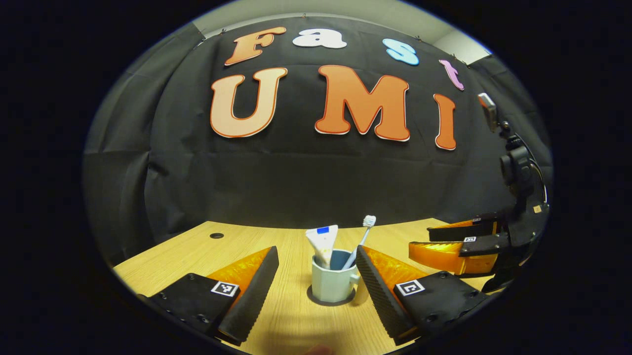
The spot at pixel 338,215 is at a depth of 22.2 inches.
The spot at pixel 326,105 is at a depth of 18.7 inches.
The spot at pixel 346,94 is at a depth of 18.5 inches.
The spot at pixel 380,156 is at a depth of 20.7 inches.
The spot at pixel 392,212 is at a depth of 22.9 inches.
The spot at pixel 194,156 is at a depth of 18.6 inches.
